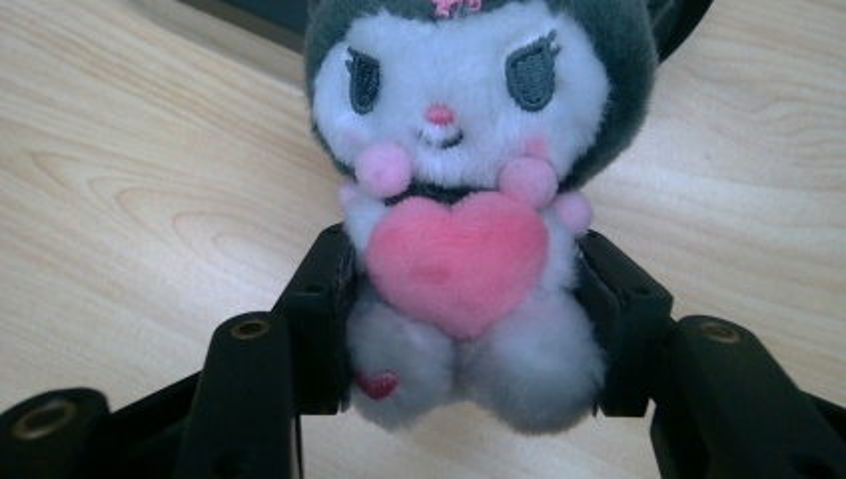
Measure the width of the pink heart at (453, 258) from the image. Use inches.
1.0 in
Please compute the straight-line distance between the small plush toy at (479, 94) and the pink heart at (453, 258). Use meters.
Estimated: 0.025 m.
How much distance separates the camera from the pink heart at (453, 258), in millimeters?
About 66 mm.
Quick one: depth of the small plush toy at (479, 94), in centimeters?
Roughly 6.6 cm from the viewpoint.
